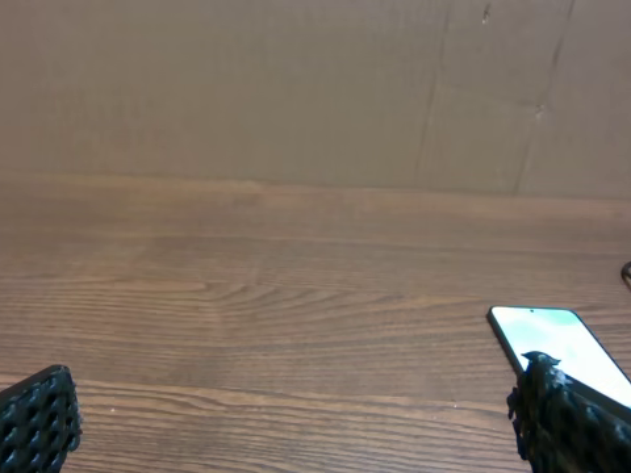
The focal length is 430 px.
> What distance along the pointing axis separates the jaws from the phone (millimeters)?
Around 209 millimetres forward.
> For alignment with the phone, what lateral step should the arm take (millimeters)?
207 millimetres to the right, approximately.
